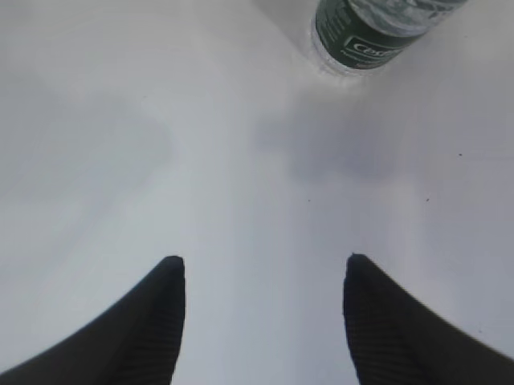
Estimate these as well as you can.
Getting the fingertips onto the bottle requires moving 0.05 m to the right, 0.07 m up and 0.12 m forward.
